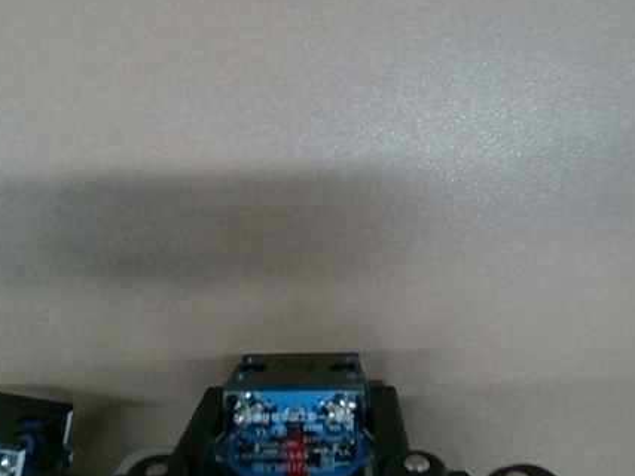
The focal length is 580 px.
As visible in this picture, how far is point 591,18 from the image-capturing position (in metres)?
0.148

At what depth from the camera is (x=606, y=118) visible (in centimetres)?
15.1

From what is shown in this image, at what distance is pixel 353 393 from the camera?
5.39 inches

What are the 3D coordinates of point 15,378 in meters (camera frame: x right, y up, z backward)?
(-0.083, -0.039, -0.164)

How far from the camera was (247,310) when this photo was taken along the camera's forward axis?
0.523ft

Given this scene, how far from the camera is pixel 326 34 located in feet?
0.494

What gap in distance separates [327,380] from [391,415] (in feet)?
0.058

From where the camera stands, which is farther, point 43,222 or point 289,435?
point 43,222

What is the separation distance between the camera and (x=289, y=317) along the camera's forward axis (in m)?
0.159

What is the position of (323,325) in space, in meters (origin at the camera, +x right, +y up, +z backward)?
(0.002, -0.024, -0.159)

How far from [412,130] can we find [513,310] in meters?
0.057

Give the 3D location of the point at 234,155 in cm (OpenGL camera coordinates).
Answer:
(-2.2, 2.2, -15.5)

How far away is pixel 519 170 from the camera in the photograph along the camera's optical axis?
6.03 inches

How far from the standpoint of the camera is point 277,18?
15.1 centimetres

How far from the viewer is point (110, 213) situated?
0.158 m

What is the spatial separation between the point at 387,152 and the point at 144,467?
94 mm

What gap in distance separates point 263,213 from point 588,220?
0.088 meters

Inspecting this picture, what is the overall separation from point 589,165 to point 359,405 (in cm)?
8.8

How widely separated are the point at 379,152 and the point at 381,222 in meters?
0.019
